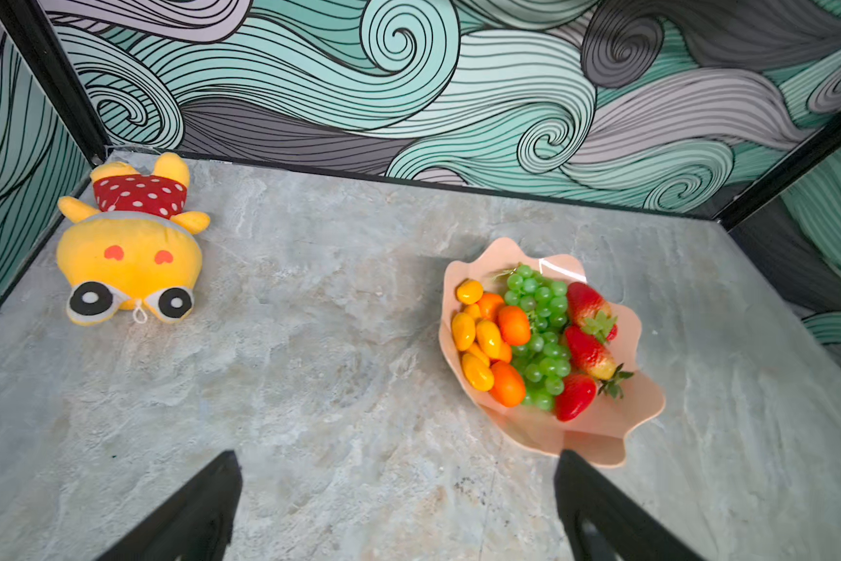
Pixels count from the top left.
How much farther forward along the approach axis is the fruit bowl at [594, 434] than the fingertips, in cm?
16.4 cm
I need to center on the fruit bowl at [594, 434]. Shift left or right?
right
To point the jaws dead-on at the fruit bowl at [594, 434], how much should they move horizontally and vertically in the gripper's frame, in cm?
19.9 cm right and 19.5 cm down
